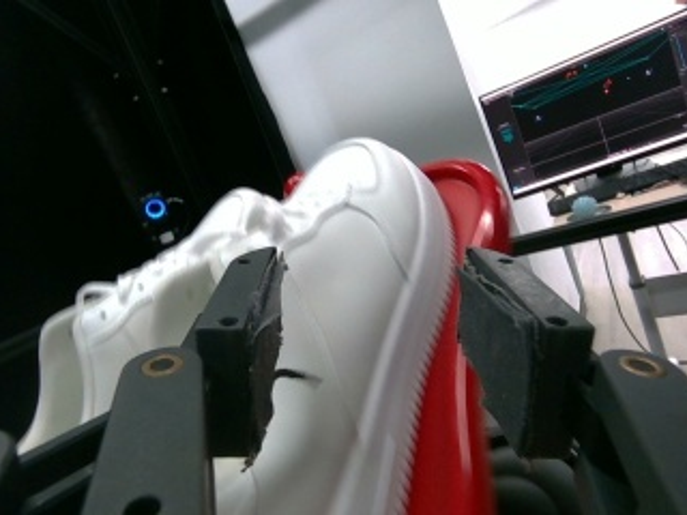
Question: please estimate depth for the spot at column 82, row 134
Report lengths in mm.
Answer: Approx. 1317 mm.

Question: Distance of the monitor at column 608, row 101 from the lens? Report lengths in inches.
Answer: Approx. 56.5 in.

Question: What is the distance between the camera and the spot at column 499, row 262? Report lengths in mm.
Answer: Approx. 98 mm.

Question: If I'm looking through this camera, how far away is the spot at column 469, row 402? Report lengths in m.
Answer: Approx. 0.197 m.

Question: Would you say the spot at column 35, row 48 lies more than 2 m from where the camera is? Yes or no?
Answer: No.

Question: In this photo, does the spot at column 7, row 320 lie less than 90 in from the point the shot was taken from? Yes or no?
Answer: Yes.

